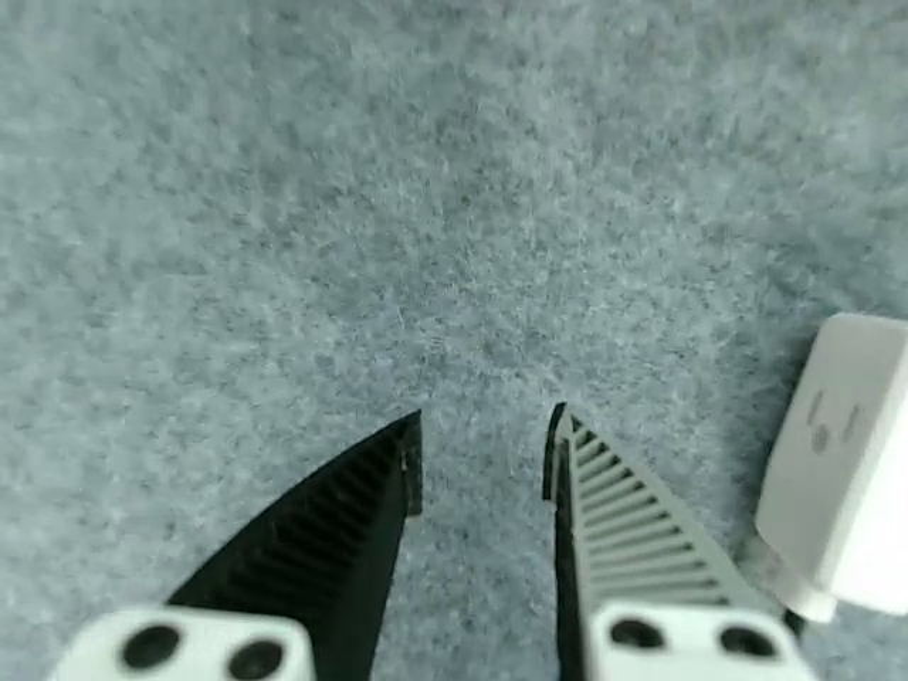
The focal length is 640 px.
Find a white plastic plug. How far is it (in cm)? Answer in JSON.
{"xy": [833, 566], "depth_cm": 10.6}
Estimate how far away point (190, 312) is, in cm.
15.0
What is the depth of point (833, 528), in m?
0.11
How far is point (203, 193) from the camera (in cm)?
14.8
